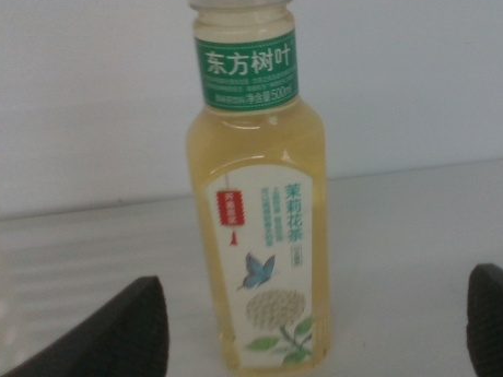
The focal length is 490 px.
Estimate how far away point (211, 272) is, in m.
0.24
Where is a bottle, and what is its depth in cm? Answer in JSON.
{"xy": [256, 151], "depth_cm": 19.7}
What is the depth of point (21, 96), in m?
0.35
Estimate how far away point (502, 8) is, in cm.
36.6
